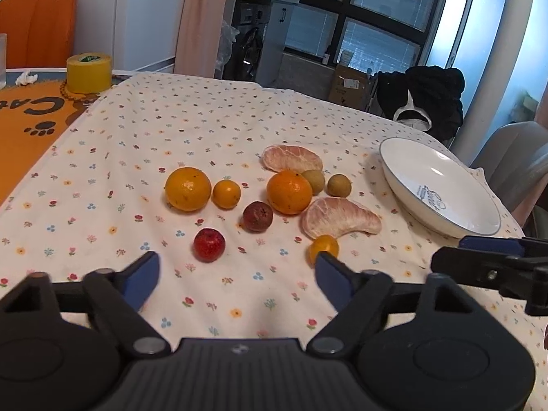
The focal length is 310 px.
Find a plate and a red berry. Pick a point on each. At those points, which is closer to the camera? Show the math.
Plate: at (433, 186), depth: about 38.5 cm
Red berry: at (209, 242), depth: about 21.9 cm
Depths: 21.9 < 38.5
Answer: red berry
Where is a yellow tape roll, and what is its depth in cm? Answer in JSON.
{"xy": [88, 70], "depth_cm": 41.1}
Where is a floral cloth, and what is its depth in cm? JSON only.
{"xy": [88, 207], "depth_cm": 24.0}
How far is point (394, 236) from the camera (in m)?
0.289
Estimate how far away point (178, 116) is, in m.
0.405
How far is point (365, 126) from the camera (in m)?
0.525
